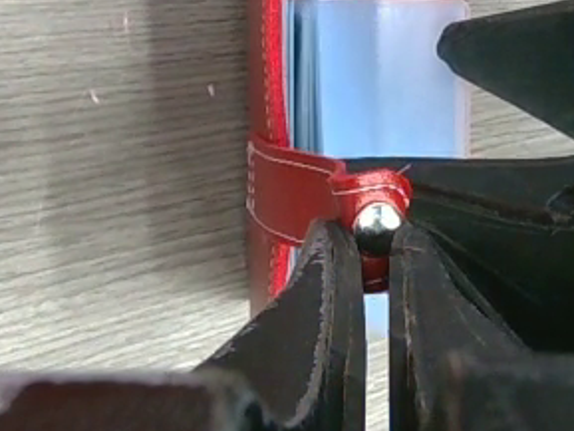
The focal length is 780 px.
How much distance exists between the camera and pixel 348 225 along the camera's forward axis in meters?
0.14

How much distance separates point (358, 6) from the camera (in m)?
0.23

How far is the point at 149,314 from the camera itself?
0.25m

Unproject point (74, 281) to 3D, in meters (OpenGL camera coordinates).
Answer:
(-0.060, -0.018, -0.234)

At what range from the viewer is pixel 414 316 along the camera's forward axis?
0.316ft

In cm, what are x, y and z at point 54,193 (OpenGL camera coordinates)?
(-6.4, 0.7, -22.7)

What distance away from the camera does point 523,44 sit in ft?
0.72

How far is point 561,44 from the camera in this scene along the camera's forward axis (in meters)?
0.21

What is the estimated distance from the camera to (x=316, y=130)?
21.8 centimetres

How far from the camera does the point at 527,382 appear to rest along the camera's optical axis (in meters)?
0.03

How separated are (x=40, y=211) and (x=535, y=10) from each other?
0.15 meters

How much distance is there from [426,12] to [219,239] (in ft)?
0.32

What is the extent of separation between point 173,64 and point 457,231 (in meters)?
0.11

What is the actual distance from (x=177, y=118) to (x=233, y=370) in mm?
165

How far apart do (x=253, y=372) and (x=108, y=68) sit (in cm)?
16.3

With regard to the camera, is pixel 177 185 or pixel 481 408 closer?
pixel 481 408

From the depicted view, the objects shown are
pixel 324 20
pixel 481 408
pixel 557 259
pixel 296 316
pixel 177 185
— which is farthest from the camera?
pixel 177 185

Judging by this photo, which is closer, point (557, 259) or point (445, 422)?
point (445, 422)

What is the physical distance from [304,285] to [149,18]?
14.3 cm

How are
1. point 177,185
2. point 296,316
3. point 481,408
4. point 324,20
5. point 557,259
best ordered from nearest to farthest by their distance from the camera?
1. point 481,408
2. point 296,316
3. point 557,259
4. point 324,20
5. point 177,185

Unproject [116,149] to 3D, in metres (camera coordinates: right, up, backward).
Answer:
(-0.048, 0.019, -0.232)

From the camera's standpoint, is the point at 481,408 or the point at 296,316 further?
the point at 296,316

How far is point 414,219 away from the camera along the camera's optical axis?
0.17 m
